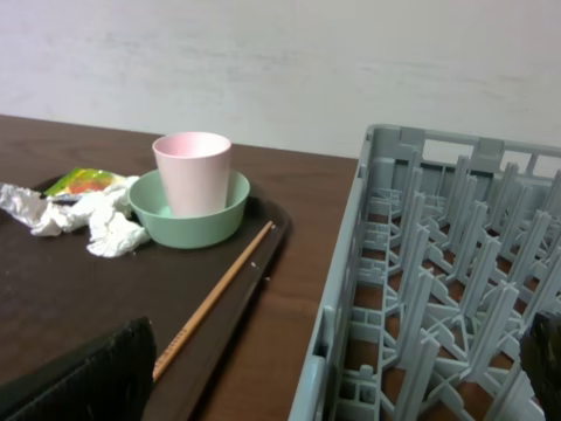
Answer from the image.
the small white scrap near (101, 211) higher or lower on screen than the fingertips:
higher
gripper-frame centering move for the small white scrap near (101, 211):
23 centimeters to the left, 8 centimeters down
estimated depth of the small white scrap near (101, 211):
36 centimeters
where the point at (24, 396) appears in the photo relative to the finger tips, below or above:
below
